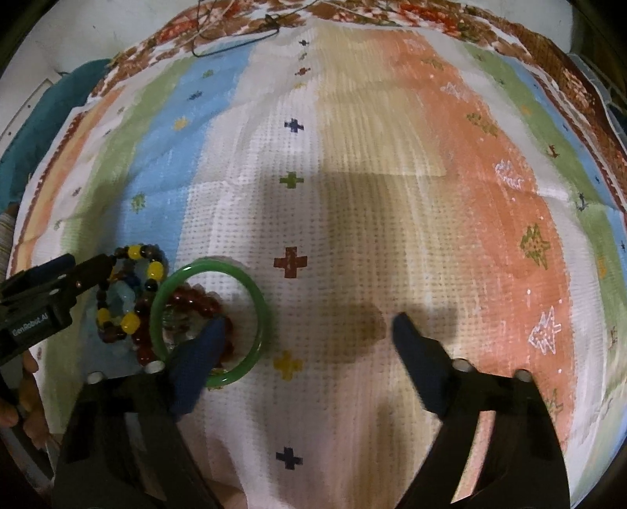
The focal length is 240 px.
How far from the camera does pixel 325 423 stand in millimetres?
104

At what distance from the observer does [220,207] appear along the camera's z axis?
15.8 cm

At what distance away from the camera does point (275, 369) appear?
118 millimetres

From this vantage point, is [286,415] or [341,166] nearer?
[286,415]

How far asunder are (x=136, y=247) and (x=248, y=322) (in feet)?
0.373

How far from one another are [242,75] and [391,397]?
1.161ft

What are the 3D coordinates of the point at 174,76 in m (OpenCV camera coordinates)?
(-0.238, -0.309, 0.276)

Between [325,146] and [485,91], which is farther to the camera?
[485,91]

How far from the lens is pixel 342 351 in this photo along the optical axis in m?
0.118

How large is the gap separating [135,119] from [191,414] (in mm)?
375

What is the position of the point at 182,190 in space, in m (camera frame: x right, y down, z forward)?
(-0.104, -0.053, 0.169)

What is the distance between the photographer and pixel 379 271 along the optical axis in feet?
0.432

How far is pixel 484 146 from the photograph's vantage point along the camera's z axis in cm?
16.2

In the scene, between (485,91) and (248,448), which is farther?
(485,91)

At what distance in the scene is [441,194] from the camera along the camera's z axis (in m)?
0.146

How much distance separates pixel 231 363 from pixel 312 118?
0.192 meters

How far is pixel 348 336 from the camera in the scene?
0.121 m
